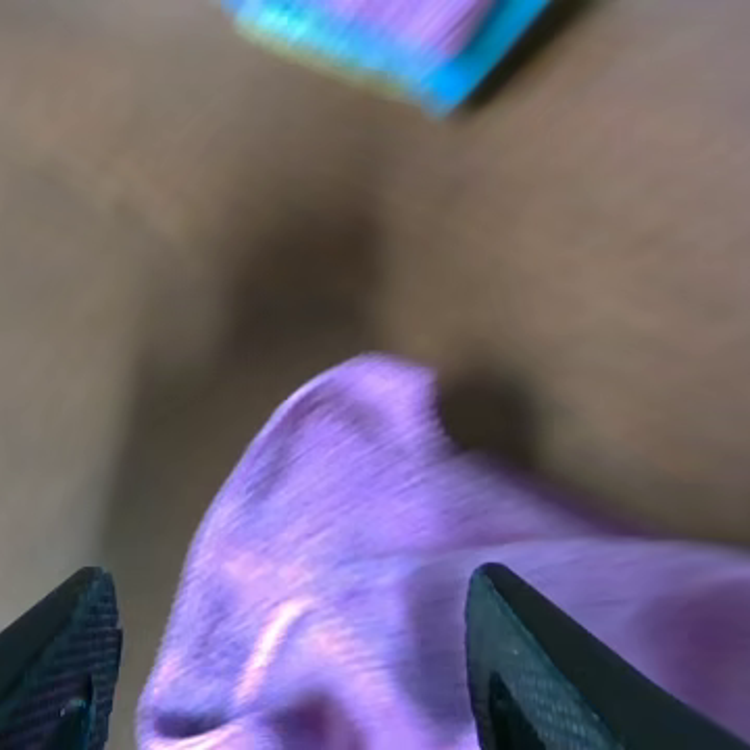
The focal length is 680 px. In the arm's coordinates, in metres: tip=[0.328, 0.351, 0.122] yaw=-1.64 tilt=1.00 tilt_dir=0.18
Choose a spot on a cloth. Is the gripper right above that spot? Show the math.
Cloth: at (359, 519)
Where the gripper would land: (398, 676)
Error right in the picture ~ -0.007 m
Error up in the picture ~ 0.039 m
Picture right, in the arm's axes = (cos(yaw), sin(yaw)) = (cos(-1.64), sin(-1.64)) = (-0.069, -0.998)
Picture up, in the arm's axes = (-sin(yaw), cos(yaw)) = (0.998, -0.069)
Move = error right * picture right + error up * picture up = -0.007 * (-0.069, -0.998) + 0.039 * (0.998, -0.069) = (0.039, 0.004) m
Target = tip + move = (0.328, 0.351) + (0.039, 0.004) = (0.367, 0.355) m
Distance to move = sqrt(0.039**2 + 0.004**2) = 0.039 m
Lined up (within 0.02 m)? 0.039 >= 0.02, so no
